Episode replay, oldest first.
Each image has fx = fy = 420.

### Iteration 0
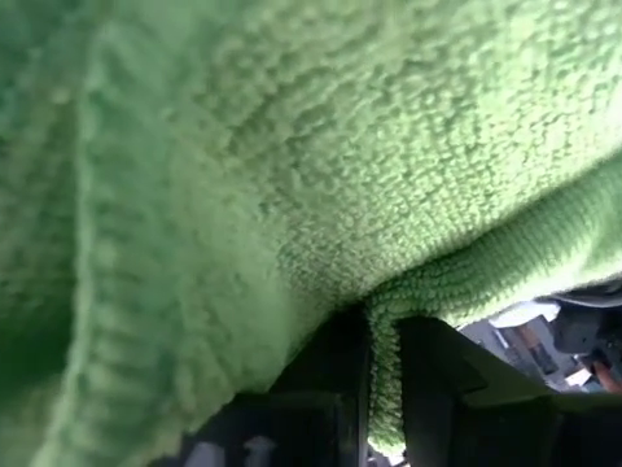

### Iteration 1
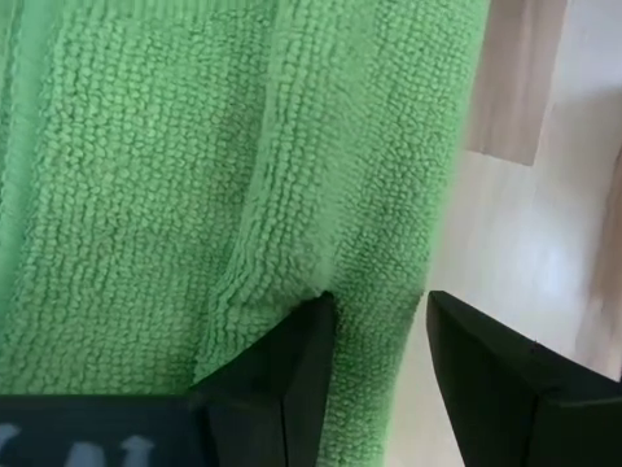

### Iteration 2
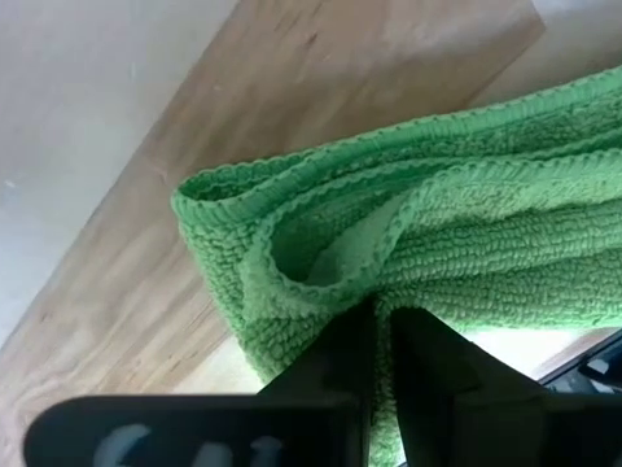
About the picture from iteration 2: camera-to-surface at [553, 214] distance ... 97 millimetres

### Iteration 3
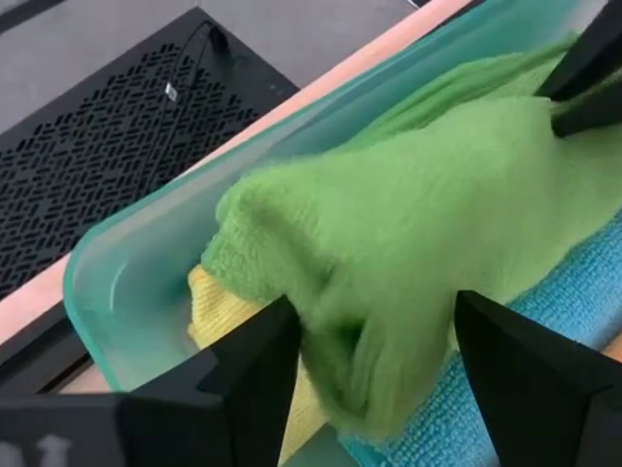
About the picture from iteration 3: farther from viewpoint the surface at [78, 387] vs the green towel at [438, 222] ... the surface at [78, 387]
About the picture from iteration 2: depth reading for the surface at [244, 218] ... 85 millimetres
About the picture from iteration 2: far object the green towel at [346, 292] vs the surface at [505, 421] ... the green towel at [346, 292]
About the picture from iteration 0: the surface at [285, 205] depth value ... 63 millimetres
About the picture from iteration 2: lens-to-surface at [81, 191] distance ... 78 millimetres
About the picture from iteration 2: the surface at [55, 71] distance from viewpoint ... 64 millimetres
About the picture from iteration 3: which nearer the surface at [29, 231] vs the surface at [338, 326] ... the surface at [338, 326]
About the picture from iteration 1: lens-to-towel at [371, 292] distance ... 107 millimetres
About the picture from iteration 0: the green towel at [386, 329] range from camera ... 89 millimetres
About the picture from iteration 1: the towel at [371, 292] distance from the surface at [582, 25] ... 97 millimetres
